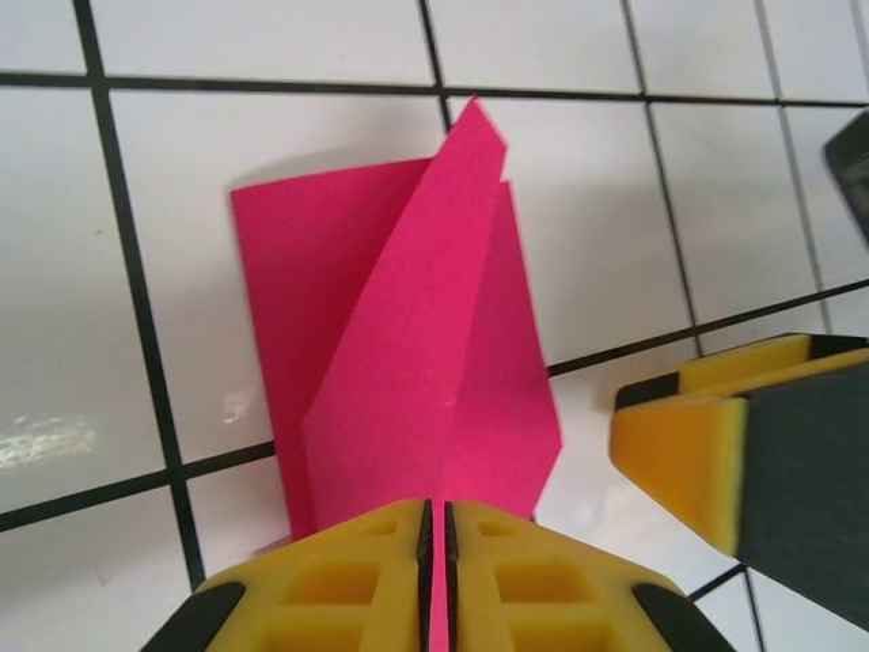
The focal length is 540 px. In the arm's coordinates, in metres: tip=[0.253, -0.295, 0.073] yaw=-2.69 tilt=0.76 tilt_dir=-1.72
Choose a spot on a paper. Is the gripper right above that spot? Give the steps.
Paper: pixel (402, 360)
Where the gripper would land: (340, 484)
Error right in the image ~ 0.016 m
Error up in the image ~ 0.032 m
Image right, in the arm's axes = (cos(yaw), sin(yaw)) = (cos(-2.69), sin(-2.69)) = (-0.900, -0.436)
Image up, in the arm's axes = (-sin(yaw), cos(yaw)) = (0.436, -0.900)
Move = error right * image right + error up * image up = 0.016 * (-0.900, -0.436) + 0.032 * (0.436, -0.900) = (0.000, -0.036) m
Target = tip + move = (0.253, -0.295) + (0.000, -0.036) = (0.253, -0.331) m
Length of the move = sqrt(0.000**2 + (-0.036)**2) = 0.036 m
Lined up (within 0.02 m)? 0.036 >= 0.02, so no
